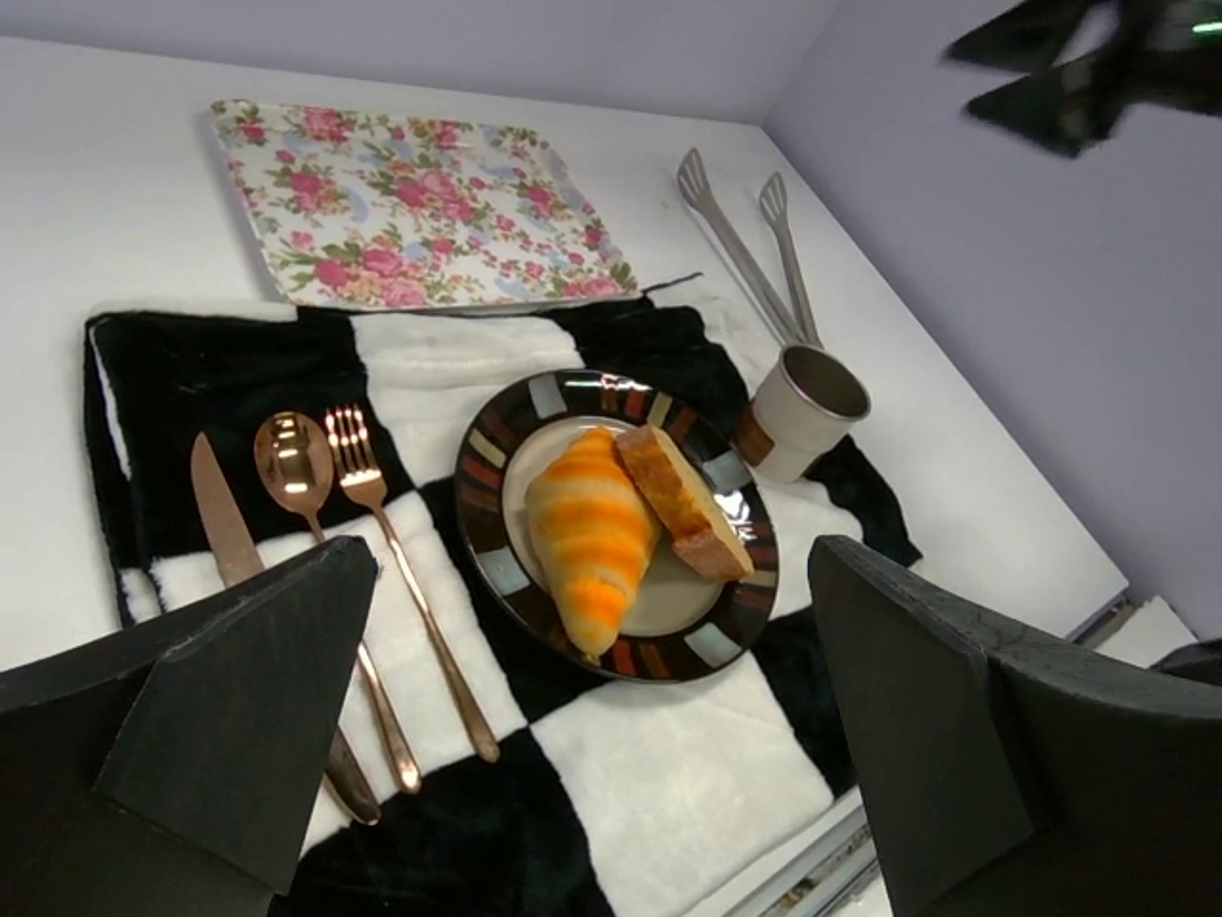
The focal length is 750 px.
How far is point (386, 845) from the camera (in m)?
0.324
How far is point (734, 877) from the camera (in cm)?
38.9
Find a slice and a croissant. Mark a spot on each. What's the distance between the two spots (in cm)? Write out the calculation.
Slice: at (711, 549), depth ≈ 42.2 cm
Croissant: at (596, 533), depth ≈ 41.2 cm
Offset in the image plane ≈ 6.5 cm
Depth offset = 42.2 − 41.2 = 1.0 cm
Straight-line distance = √(offset in the image plane² + depth offset²) = √(6.5² + 1.0²) = 6.6 cm
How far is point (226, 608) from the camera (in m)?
0.102
